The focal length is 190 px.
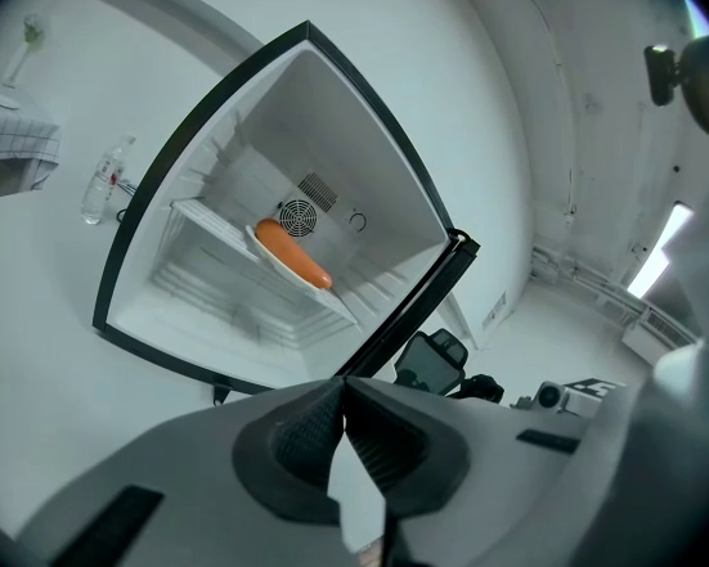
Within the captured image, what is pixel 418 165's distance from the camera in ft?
0.813

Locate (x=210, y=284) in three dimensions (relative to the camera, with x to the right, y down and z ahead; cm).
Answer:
(-31.7, 0.4, 36.5)

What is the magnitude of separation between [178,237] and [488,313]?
9.803 ft

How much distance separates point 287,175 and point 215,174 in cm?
14.6

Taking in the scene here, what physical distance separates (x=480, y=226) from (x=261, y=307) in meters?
1.664

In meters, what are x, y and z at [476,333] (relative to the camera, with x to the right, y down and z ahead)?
(1.705, 0.698, 2.449)

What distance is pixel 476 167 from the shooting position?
3.686ft

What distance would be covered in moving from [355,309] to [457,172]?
1.194 meters

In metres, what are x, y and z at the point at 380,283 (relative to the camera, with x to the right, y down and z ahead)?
(0.053, 0.000, 0.398)

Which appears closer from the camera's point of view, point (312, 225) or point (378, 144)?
point (378, 144)

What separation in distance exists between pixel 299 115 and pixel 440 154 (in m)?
1.023

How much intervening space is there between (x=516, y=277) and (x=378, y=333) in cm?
299.3

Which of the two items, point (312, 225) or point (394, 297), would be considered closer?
point (394, 297)

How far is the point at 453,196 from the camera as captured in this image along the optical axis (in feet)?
3.687

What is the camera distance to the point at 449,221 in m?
0.328

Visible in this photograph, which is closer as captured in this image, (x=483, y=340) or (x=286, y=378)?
(x=286, y=378)

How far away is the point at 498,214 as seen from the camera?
1475 millimetres

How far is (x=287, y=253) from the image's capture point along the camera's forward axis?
27.2 centimetres

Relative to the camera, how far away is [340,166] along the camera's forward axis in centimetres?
35.3

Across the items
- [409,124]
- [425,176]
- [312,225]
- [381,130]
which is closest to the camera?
[381,130]

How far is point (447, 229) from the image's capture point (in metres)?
0.334

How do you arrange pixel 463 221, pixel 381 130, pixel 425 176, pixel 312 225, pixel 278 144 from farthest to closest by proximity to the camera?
pixel 463 221 → pixel 312 225 → pixel 278 144 → pixel 425 176 → pixel 381 130

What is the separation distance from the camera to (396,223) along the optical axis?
1.334 ft
